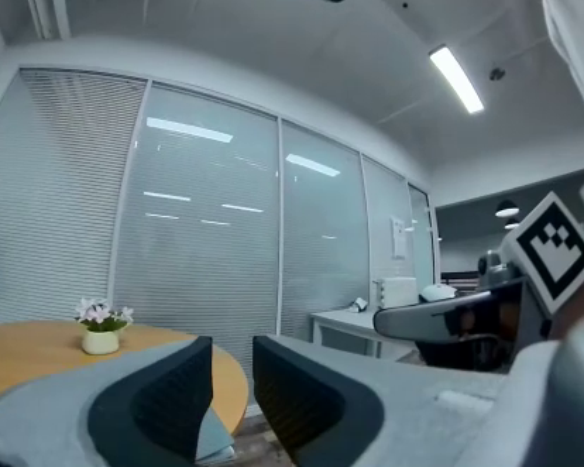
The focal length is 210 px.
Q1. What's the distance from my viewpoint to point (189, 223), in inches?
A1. roughly 46.8in

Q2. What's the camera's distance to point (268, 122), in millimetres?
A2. roughly 1702mm

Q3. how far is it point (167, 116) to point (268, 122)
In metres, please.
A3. roughly 0.845m

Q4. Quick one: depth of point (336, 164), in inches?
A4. roughly 84.6in

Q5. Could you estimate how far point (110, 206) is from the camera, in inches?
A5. roughly 35.5in

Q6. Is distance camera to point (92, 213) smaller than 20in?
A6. no

